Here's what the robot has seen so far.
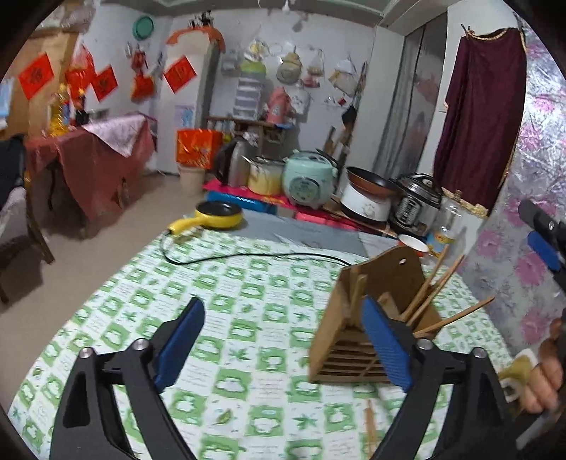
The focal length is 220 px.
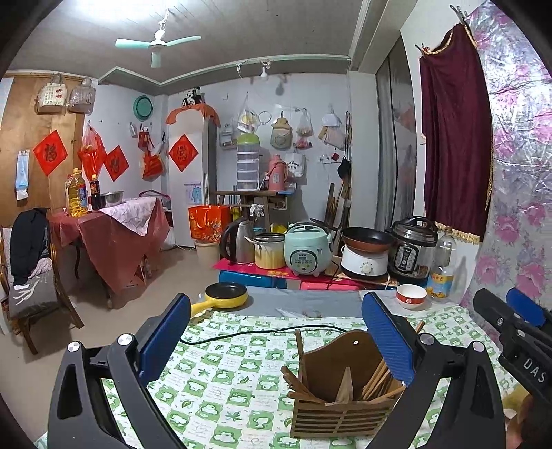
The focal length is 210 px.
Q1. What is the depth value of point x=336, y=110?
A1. 80.9 inches.

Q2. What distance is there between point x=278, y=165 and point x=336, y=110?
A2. 38.8 inches.

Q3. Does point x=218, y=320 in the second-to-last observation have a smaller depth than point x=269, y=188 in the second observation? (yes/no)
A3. Yes.

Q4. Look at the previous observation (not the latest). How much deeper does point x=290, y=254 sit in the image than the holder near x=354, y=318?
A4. 13.6 inches.

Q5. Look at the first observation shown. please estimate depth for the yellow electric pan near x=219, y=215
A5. 24.0 inches.

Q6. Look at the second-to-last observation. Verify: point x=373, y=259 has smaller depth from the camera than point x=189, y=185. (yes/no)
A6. Yes.

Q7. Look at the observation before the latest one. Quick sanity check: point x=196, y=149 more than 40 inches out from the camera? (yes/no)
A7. Yes.

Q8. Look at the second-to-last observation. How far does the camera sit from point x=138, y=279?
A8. 13.6 inches.

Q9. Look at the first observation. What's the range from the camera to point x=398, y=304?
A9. 10.2 inches.

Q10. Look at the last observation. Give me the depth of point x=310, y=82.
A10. 79.3 inches.

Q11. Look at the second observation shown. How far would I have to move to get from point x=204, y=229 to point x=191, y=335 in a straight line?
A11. 63.1 inches.

